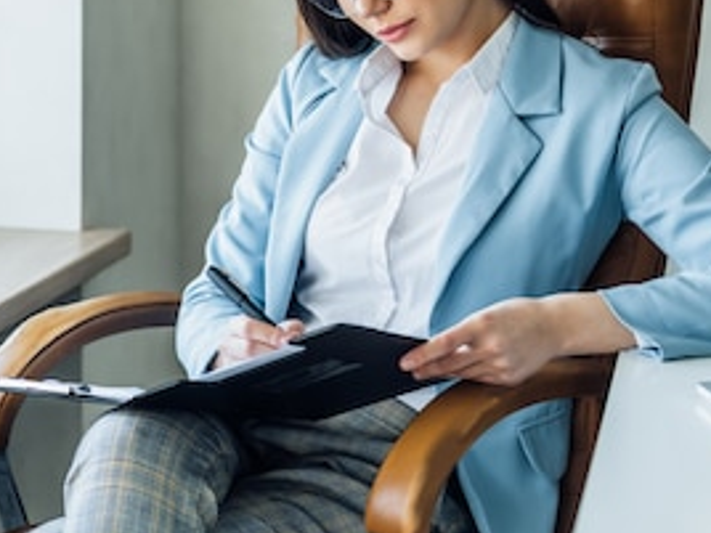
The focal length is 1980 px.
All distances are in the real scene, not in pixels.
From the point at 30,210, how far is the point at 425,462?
125 cm

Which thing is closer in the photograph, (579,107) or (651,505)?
(651,505)

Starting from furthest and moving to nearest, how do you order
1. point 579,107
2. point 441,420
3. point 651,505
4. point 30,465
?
1. point 30,465
2. point 579,107
3. point 441,420
4. point 651,505

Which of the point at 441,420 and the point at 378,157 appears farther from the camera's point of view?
the point at 378,157

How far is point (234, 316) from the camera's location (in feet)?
6.90

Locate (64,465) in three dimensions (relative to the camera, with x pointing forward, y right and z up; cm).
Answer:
(300, -44, -30)

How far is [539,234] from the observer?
2083 mm

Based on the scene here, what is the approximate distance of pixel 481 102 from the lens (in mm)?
2153

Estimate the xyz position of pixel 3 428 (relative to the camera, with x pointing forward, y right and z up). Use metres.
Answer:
(2.09, -0.37, -0.17)

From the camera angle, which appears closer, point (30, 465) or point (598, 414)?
point (598, 414)

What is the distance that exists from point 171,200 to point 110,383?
351 mm

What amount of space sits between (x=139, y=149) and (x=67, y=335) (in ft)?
3.20

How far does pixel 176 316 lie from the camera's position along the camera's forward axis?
229 centimetres

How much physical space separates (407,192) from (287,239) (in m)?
0.14

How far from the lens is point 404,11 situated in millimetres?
2120

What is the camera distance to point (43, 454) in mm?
2891

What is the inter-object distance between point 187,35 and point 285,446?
1389 mm

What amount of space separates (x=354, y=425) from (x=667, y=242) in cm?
36

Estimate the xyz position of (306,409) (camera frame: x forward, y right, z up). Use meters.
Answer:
(1.96, -0.05, -0.14)

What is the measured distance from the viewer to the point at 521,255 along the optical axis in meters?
2.09

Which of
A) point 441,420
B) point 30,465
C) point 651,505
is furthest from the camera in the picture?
point 30,465

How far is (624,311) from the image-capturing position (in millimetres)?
1834

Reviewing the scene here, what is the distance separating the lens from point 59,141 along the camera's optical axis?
2.80m
